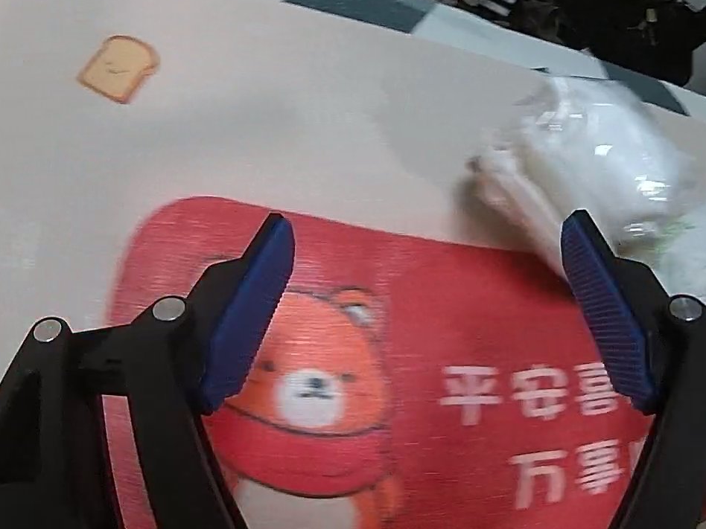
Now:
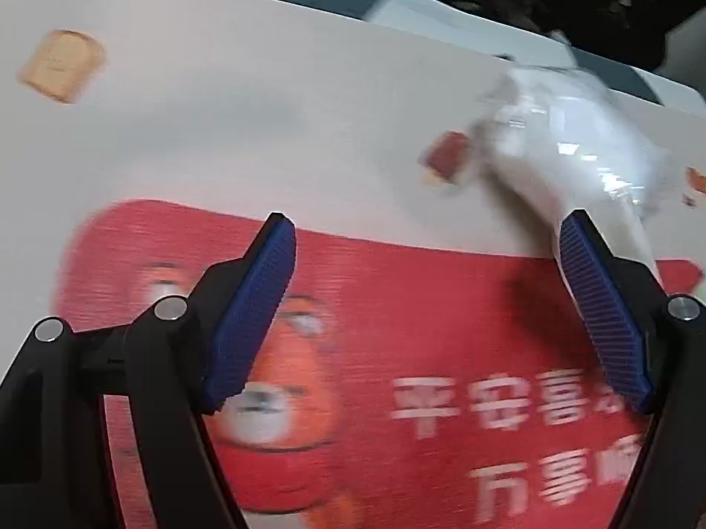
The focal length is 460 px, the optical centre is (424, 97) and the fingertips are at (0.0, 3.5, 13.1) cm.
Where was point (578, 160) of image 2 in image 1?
[611, 162]
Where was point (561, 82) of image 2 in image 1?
[596, 91]
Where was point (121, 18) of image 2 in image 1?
[175, 26]
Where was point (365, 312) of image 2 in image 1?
[414, 304]
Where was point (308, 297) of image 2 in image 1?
[362, 289]
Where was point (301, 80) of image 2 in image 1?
[349, 88]
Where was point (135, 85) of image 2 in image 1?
[191, 89]
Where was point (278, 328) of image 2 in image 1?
[333, 318]
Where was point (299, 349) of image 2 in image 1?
[352, 338]
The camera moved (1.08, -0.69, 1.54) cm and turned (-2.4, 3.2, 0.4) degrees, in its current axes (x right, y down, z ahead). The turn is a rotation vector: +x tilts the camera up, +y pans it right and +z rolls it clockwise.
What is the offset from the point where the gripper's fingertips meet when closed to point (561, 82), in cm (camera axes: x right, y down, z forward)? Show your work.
Same point in image 1: (596, 91)
Lens distortion: too large to triangulate
Estimated depth ~ 23.3 cm
Right of the camera ~ 7.1 cm
Down from the camera ~ -0.7 cm
From the fingertips = (right, down, depth) - fingertips = (7.1, -0.7, 23.3) - (0.0, 3.5, 13.1) = (7.1, -4.2, 10.2) cm
Between the fingers? no
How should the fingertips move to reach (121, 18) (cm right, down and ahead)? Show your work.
Same point in image 1: (175, 26)
Lens distortion: too large to triangulate
Estimated depth ~ 22.0 cm
Right of the camera ~ -17.5 cm
Down from the camera ~ -4.5 cm
From the fingertips = (right, down, depth) - fingertips = (-17.5, -4.5, 22.0) - (0.0, 3.5, 13.1) = (-17.5, -8.0, 8.9) cm
Between the fingers? no
